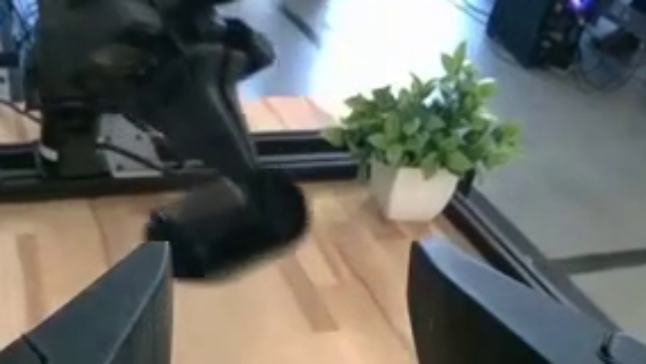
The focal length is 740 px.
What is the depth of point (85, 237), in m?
0.642
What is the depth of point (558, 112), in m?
3.191
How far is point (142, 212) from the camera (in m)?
0.686
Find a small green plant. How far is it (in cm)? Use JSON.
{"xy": [426, 126], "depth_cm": 66.1}
